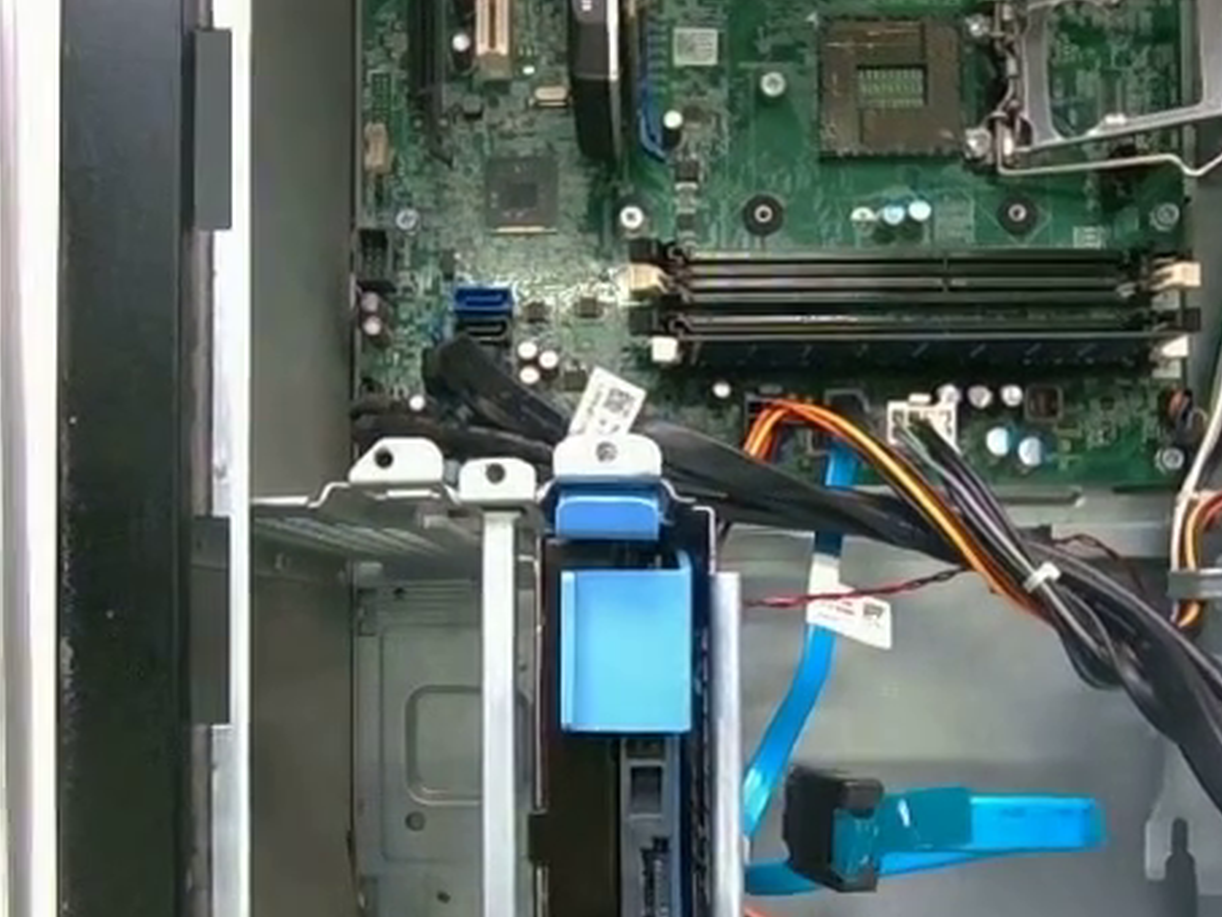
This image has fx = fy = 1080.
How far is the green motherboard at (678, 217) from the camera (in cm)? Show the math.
Physical size ~ 24.2 cm
Edges: (362, 217), (1182, 217)
Size in the image = 1182 - 362 = 820 px
Depth = focal length * physical size / size in the image = 1080 * 24.2 / 820 = 31.9 cm
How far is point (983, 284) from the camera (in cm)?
30.5
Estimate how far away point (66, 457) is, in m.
0.158
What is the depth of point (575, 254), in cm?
31.6
